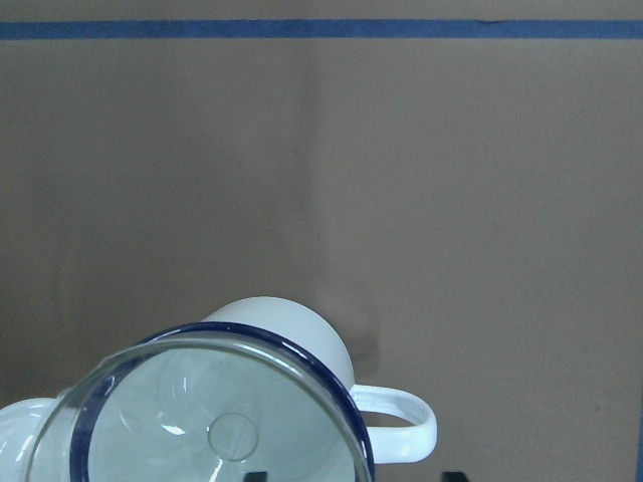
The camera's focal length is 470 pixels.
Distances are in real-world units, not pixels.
The distance separating point column 273, row 196 and point column 371, row 172 is roughly 6 cm.
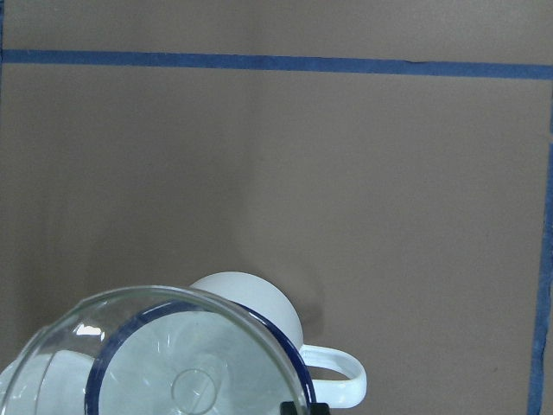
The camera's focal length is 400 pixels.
The distance separating point column 303, row 227 and point column 512, row 308 is roughly 15 cm.
